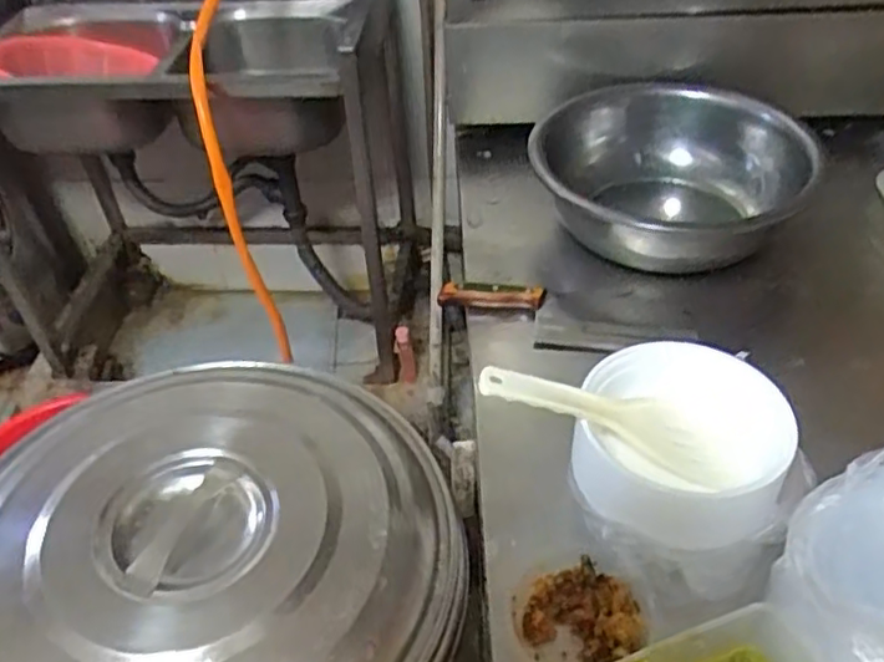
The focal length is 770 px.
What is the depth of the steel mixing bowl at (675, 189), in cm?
98.6
